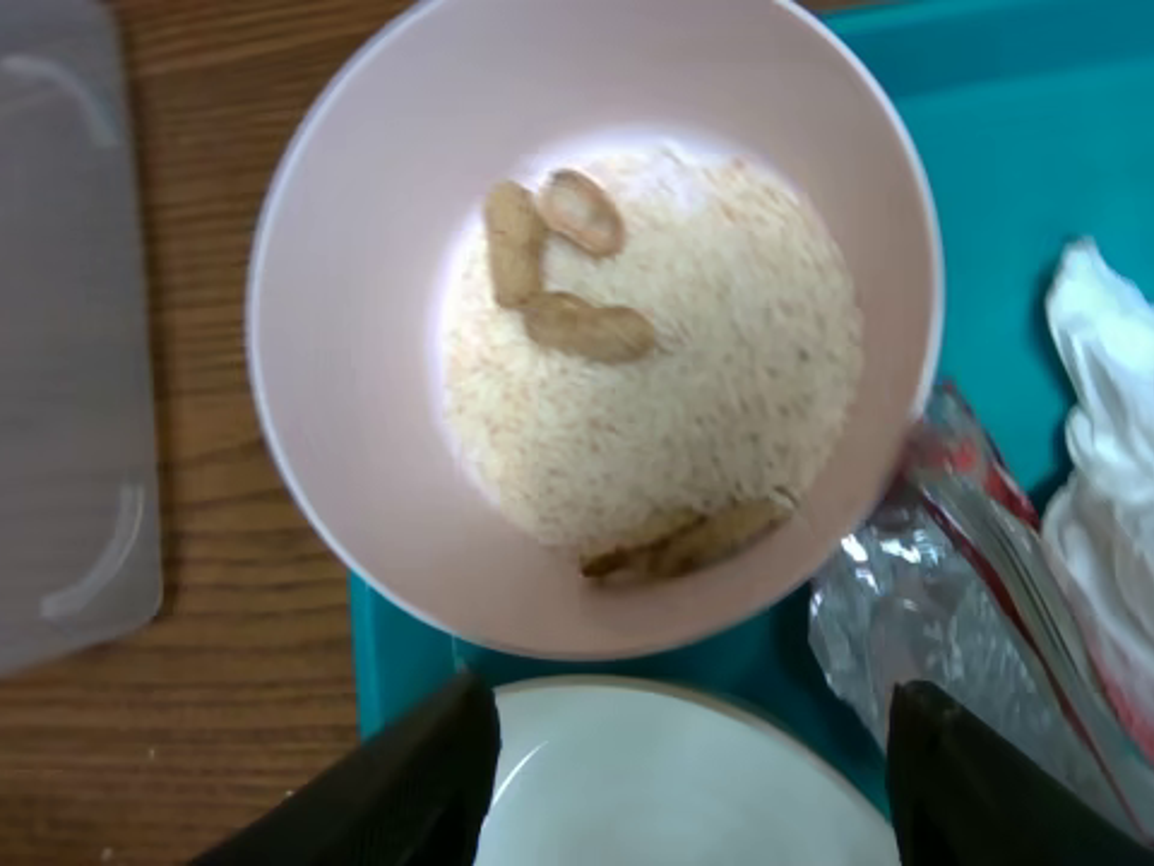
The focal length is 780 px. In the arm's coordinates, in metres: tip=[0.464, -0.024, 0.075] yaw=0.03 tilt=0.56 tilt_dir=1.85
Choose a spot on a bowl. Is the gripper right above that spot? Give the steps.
Bowl: pixel (491, 82)
Going straight down, the gripper lands at: (743, 620)
Offset right in the picture ≈ -0.046 m
Offset up in the picture ≈ 0.106 m
Picture right, in the arm's axes = (cos(yaw), sin(yaw)) = (cos(0.03), sin(0.03)) = (1.000, 0.030)
Picture up, in the arm's axes = (-sin(yaw), cos(yaw)) = (-0.030, 1.000)
Move = offset right × picture right + offset up × picture up = -0.046 × (1.000, 0.030) + 0.106 × (-0.030, 1.000) = (-0.049, 0.105) m
Target = tip + move = (0.464, -0.024) + (-0.049, 0.105) = (0.415, 0.081) m
Distance to move = √((-0.049)² + 0.105²) = 0.116 m
Lined up (within 0.02 m)? 0.116 ≥ 0.02, so no
